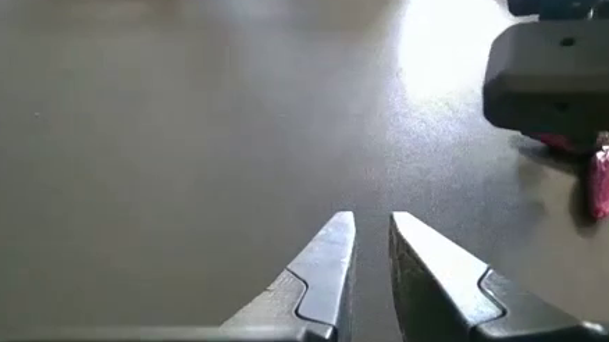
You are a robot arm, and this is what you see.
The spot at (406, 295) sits 0.09 metres from the camera.
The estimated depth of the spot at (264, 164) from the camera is 0.25 metres.
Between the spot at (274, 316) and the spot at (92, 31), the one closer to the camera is the spot at (274, 316).
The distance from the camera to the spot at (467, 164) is 0.27 metres.
